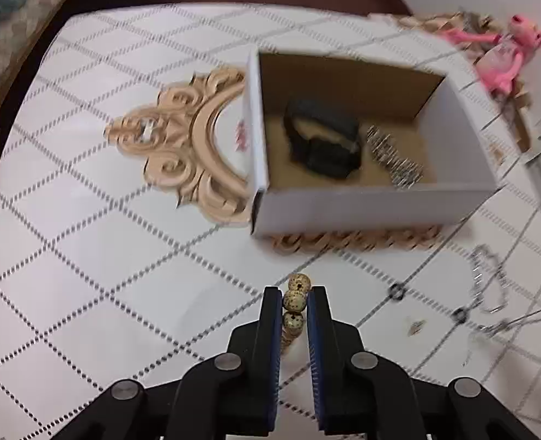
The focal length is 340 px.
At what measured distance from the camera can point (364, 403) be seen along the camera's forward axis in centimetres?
6.3

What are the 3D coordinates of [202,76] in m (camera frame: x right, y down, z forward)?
(-0.067, -0.137, 0.297)

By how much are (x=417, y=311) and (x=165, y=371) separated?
185 millimetres

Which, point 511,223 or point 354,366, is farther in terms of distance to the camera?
point 511,223

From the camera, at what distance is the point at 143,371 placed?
190 mm

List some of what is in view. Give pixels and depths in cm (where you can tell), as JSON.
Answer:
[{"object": "tiny earring", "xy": [414, 329], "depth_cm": 22.5}, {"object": "open white cardboard box", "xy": [371, 208], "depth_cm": 20.9}, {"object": "white patterned table", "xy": [97, 273], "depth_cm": 21.1}, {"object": "black band", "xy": [323, 143]}, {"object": "tan bead bracelet", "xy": [298, 283]}, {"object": "silver chain", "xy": [391, 160]}]

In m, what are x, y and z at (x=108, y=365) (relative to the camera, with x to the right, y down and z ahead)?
(-0.108, 0.096, 0.187)

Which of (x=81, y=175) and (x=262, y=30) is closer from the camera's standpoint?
(x=81, y=175)

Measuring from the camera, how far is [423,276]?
0.799 ft

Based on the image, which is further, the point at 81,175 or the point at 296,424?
the point at 81,175

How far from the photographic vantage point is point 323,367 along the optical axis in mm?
73

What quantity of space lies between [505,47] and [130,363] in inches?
37.82

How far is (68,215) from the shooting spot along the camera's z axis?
8.80 inches

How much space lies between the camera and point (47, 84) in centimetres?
27.2

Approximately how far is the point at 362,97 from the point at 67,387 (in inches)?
12.85

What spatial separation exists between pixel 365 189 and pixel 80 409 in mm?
234

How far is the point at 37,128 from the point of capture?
24.9cm

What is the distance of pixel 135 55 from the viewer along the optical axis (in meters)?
0.30
